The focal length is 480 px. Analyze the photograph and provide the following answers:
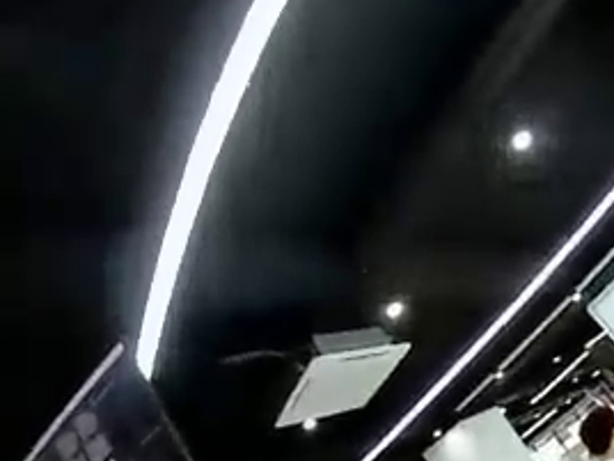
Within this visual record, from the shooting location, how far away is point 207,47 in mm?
2006

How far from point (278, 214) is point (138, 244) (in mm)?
799

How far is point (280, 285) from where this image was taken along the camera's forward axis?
10.217 ft

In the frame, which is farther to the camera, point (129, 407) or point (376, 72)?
point (376, 72)

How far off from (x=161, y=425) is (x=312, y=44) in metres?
1.828

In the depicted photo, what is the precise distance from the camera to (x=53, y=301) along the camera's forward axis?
248.1 cm

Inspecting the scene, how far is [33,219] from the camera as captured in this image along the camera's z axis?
2148 mm

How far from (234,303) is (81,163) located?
1388 millimetres

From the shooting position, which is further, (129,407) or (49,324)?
(49,324)

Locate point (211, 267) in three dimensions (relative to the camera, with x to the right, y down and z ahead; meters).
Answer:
(-0.561, 0.203, 2.804)

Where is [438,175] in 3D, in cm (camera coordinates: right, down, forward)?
(82.5, -36.4, 299.2)

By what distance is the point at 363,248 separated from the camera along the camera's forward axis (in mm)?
3174

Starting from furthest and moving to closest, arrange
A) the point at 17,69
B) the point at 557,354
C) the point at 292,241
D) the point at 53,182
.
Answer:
the point at 557,354 > the point at 292,241 > the point at 53,182 > the point at 17,69

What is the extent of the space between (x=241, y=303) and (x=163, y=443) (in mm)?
2326

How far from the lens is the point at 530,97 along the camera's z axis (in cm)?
276.8

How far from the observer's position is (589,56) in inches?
104.49

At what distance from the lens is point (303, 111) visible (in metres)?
2.374

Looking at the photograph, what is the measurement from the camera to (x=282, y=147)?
2475mm

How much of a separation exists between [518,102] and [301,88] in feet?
4.686

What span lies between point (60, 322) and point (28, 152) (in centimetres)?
109.9

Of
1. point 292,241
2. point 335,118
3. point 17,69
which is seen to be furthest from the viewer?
point 292,241

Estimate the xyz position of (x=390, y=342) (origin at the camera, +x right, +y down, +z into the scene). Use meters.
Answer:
(0.637, 0.862, 3.605)

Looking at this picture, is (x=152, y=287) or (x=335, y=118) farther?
(x=335, y=118)
